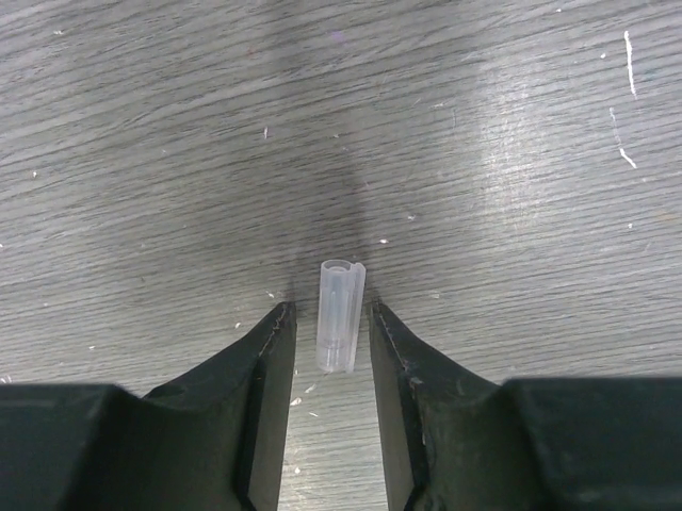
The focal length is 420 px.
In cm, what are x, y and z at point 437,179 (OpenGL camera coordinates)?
(3.2, 2.5, -13.1)

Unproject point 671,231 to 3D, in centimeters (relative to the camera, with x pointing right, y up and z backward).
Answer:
(10.8, 0.9, -13.2)

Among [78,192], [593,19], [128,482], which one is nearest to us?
[128,482]

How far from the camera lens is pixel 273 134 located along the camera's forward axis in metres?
0.129

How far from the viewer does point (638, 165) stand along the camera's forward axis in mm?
125

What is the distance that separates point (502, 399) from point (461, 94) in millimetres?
108

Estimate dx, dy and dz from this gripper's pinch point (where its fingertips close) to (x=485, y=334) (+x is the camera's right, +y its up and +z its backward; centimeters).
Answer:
(5.6, -0.9, -0.1)

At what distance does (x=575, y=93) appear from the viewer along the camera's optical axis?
119mm

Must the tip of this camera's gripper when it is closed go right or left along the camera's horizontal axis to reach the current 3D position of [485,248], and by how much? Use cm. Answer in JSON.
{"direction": "right", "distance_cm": 5.2}

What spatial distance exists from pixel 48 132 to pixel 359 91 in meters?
0.100

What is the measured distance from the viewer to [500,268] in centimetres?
14.1

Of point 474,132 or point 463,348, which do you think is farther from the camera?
point 463,348

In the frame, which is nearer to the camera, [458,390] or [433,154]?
[458,390]

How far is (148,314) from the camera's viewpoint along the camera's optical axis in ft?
0.513

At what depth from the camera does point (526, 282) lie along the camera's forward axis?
0.142 meters

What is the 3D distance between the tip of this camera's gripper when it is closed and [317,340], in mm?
14

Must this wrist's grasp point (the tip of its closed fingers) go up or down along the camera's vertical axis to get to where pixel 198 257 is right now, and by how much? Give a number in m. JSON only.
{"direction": "up", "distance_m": 0.019}

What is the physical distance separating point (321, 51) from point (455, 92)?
4.0cm

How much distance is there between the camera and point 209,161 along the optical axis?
5.24 inches

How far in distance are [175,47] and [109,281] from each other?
85 mm

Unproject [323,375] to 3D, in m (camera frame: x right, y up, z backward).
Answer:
(-0.005, -0.044, -0.162)

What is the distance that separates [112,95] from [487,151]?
116mm

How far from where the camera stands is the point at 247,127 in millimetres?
129

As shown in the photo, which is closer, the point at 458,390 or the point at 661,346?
the point at 458,390

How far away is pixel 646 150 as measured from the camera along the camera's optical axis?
124 mm

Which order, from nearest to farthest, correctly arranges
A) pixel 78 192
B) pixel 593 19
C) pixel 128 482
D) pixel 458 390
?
pixel 128 482 < pixel 458 390 < pixel 593 19 < pixel 78 192
